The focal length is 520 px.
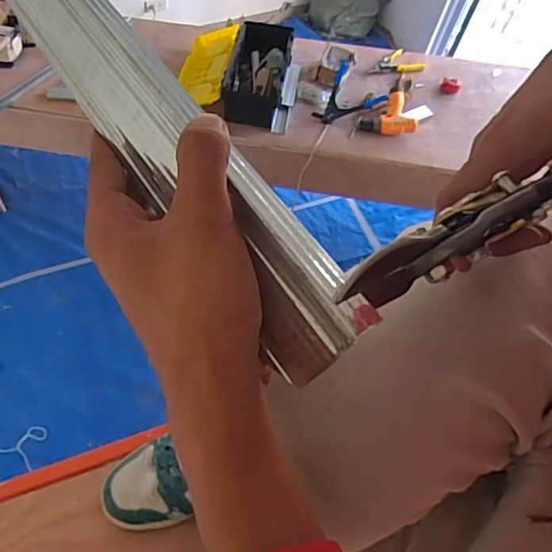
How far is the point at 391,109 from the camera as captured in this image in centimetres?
190.0

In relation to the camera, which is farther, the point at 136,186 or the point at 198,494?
the point at 136,186

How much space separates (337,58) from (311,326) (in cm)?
199.1

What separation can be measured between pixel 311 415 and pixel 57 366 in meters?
2.017

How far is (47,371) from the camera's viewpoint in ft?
6.641

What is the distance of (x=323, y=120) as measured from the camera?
187.5 centimetres

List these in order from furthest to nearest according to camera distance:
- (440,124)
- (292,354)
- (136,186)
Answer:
(440,124) > (136,186) > (292,354)

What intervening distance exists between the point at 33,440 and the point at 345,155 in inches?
59.57

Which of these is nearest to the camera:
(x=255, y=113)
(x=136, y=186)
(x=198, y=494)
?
(x=198, y=494)

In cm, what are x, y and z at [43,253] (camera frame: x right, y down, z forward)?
(-104.8, -10.2, 224.1)

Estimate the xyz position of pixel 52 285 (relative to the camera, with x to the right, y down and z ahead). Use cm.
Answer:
(-96.6, 3.7, 217.6)

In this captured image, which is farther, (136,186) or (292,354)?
(136,186)

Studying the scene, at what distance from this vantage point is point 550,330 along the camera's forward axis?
33.5 cm

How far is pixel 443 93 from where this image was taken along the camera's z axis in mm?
2081

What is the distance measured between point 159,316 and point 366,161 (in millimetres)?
1765

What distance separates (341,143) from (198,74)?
60.8 cm

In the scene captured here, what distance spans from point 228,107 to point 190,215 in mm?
1637

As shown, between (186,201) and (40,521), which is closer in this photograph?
(186,201)

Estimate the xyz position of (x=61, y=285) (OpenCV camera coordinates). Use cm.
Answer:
(-93.2, 3.6, 218.9)

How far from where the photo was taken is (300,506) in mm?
204

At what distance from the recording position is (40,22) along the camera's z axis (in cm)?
27.2

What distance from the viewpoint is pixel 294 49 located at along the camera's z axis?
2.019 meters

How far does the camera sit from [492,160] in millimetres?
292
